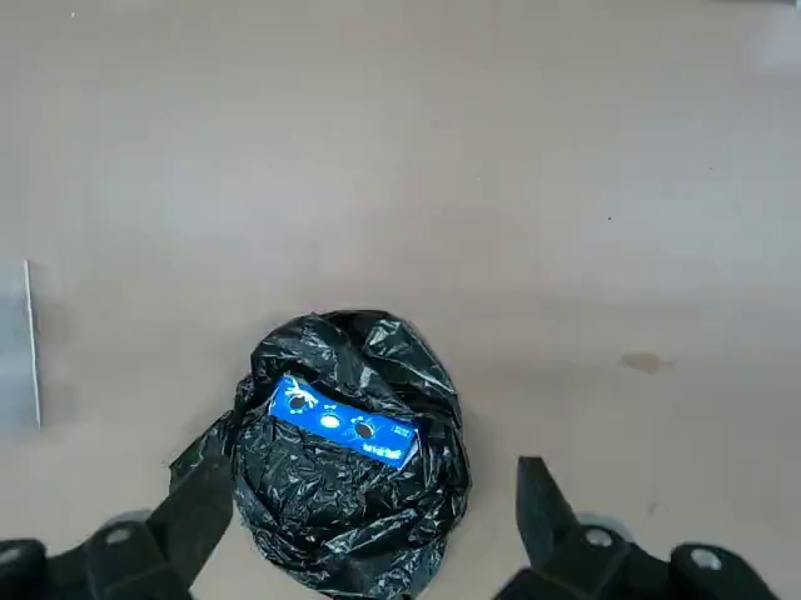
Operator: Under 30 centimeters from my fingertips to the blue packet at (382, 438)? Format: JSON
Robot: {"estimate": false}
